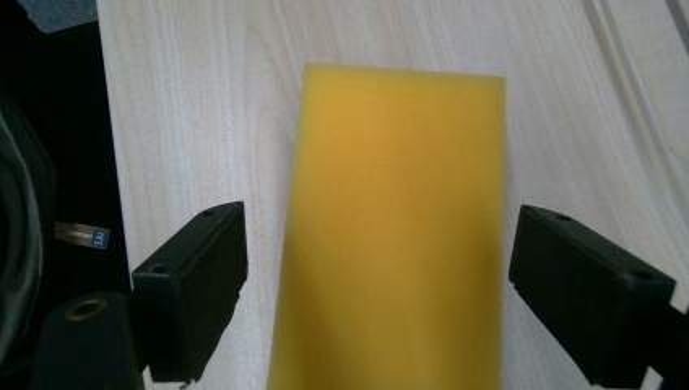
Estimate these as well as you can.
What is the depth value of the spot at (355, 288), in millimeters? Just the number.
107
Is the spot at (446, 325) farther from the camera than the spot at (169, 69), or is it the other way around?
spot at (169, 69)
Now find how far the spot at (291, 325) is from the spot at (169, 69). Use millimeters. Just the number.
128
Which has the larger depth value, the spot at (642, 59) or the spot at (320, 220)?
spot at (642, 59)
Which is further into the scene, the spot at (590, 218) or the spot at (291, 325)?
spot at (590, 218)
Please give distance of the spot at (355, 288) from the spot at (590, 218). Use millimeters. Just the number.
105
